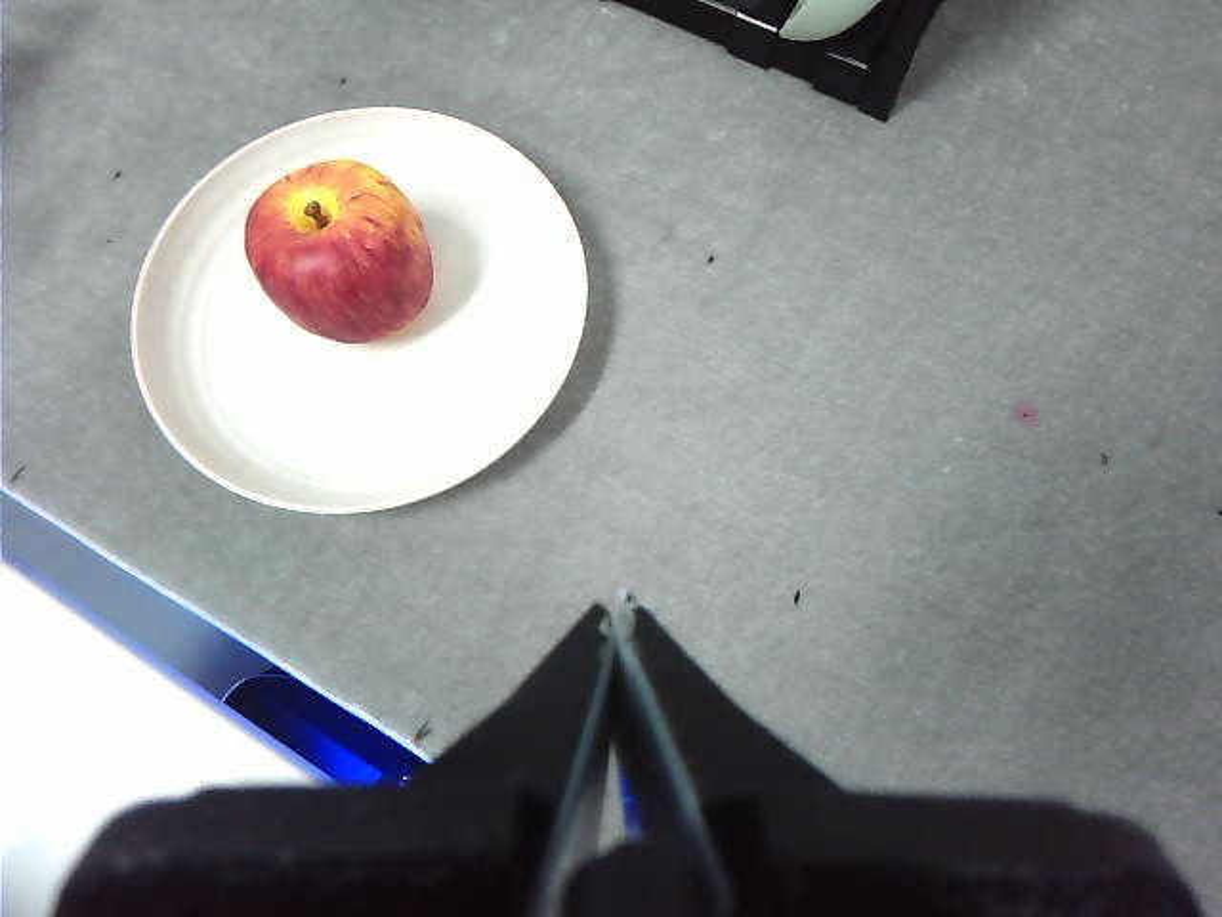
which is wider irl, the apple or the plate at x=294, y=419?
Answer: the plate
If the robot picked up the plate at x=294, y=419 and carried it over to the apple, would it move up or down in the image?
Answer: up
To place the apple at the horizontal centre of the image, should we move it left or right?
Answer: right
